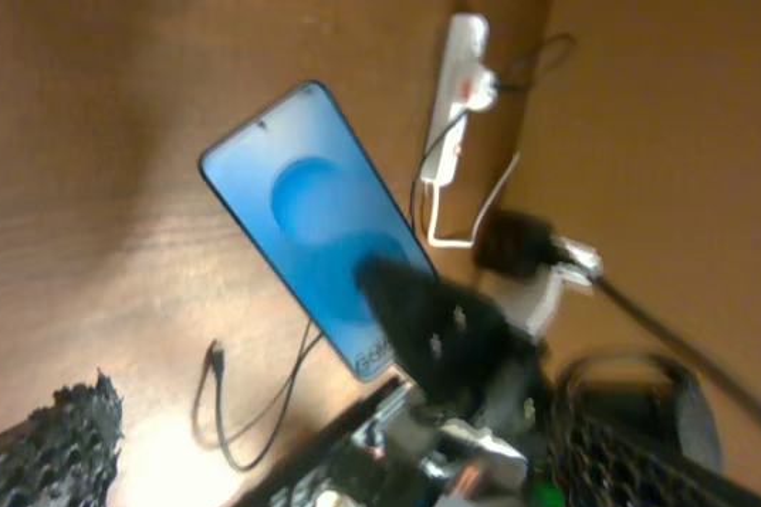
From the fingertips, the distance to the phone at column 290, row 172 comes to 6.0 in.
